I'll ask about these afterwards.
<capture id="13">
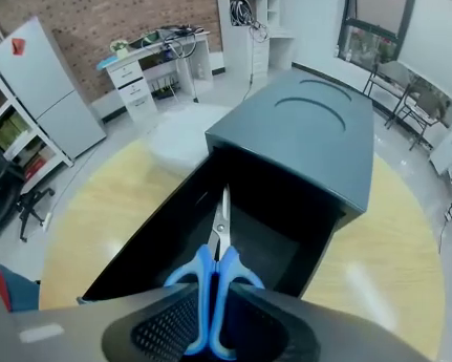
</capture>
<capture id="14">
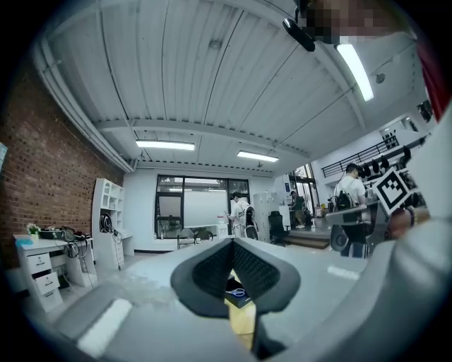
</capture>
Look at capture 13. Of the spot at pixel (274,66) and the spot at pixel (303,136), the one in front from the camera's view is the spot at pixel (303,136).
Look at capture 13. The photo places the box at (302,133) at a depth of 0.14 metres.
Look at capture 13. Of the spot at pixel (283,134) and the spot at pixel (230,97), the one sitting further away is the spot at pixel (230,97).
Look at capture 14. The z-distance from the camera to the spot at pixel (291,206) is 4.11 metres.
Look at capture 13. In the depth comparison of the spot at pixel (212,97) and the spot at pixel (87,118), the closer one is the spot at pixel (87,118).
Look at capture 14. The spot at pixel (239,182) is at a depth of 4.18 metres.
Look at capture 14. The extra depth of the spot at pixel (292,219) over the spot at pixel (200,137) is 1.93 metres.
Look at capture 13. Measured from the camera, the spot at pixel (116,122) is 1.77 metres away.
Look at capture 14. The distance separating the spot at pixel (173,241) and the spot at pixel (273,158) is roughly 3.60 metres.
